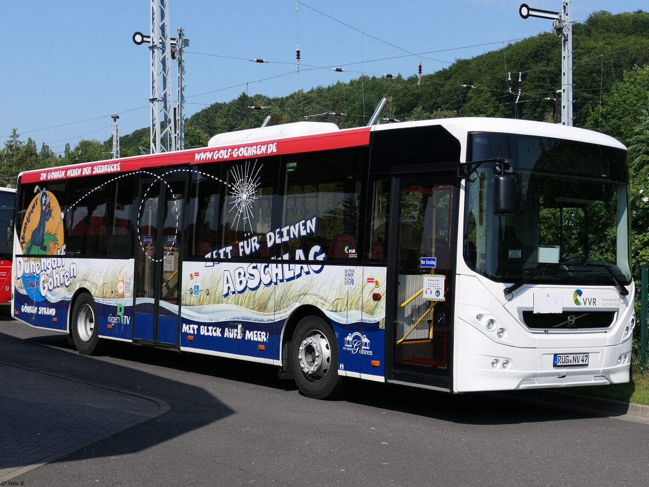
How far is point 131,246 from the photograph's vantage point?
14344 mm

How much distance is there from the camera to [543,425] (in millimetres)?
9430

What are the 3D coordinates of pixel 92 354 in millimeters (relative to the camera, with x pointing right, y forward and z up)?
(-4155, 15547, -1978)

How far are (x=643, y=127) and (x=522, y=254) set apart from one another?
4082cm

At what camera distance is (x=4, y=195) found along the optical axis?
2370 cm

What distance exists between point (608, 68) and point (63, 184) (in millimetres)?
68351

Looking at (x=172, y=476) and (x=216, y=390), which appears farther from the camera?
(x=216, y=390)

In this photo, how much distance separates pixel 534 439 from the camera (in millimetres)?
8586

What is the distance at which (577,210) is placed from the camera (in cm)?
991

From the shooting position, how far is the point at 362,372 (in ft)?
33.5

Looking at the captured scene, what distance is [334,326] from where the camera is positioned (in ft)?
35.1

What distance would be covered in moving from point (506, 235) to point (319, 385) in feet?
10.6

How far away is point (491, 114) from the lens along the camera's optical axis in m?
61.2

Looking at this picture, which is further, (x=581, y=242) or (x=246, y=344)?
(x=246, y=344)

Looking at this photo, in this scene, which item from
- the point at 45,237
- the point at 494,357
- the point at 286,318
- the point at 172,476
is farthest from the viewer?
the point at 45,237

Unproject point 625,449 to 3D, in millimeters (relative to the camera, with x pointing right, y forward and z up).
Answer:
(2835, 8188, -1939)

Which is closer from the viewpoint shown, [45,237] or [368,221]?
[368,221]

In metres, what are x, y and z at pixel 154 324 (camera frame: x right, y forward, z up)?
(-2.68, 13.75, -1.29)

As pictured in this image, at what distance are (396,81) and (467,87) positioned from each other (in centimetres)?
3323

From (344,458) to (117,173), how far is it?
8.85m

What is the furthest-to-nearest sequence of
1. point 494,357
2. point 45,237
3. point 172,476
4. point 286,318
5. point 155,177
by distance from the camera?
point 45,237 > point 155,177 > point 286,318 > point 494,357 > point 172,476

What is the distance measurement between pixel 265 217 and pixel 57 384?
352 cm

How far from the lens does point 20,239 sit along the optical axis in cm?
1752
